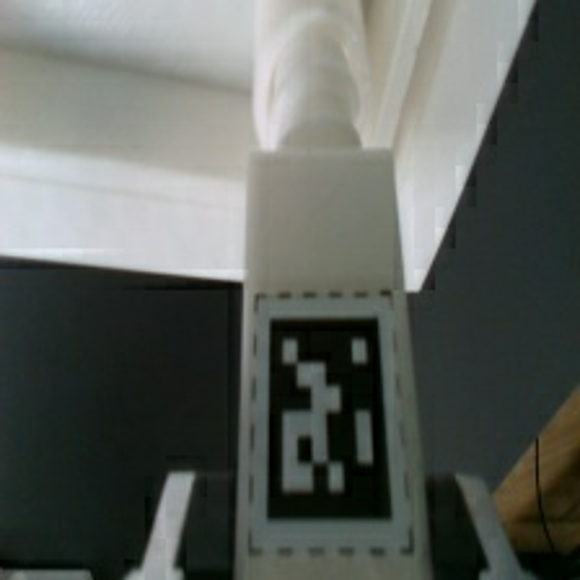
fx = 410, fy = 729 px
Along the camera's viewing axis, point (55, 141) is 12 centimetres out.
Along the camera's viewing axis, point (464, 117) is 12 centimetres out.
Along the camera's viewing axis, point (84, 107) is 13 centimetres out.
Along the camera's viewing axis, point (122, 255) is 14 centimetres out.
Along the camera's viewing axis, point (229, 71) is 14 centimetres out.
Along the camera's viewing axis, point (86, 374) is 22 centimetres out.
